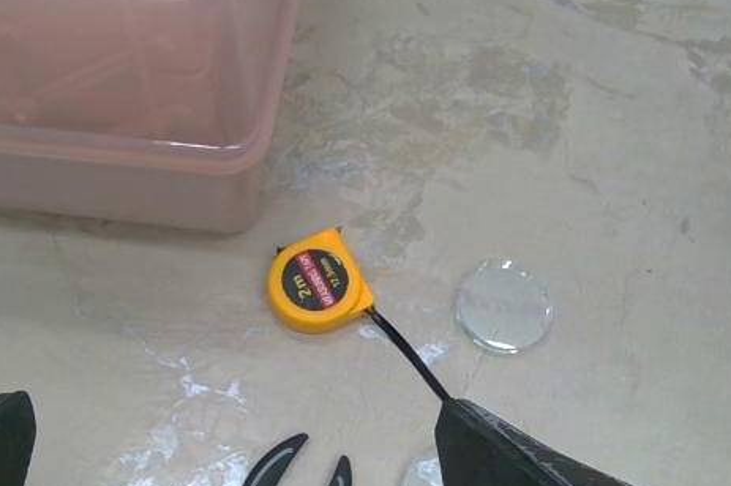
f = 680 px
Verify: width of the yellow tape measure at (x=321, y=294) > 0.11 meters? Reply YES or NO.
NO

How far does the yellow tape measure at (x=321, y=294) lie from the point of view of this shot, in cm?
41.1

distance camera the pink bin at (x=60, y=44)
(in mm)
289

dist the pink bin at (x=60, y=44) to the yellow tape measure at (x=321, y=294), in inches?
7.9

